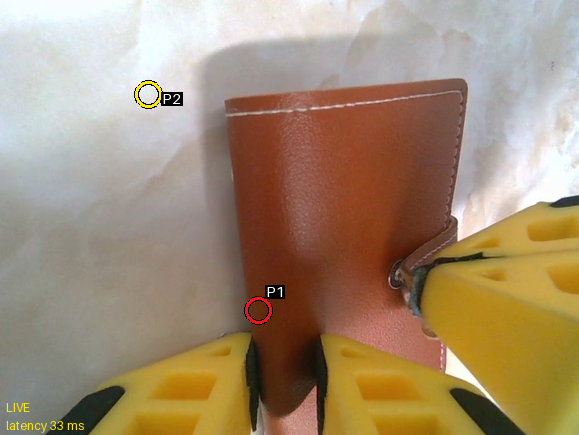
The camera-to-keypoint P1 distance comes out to 3.2 inches.
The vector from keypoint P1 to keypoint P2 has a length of 2.0 inches.
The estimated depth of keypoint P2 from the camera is 2.7 inches.
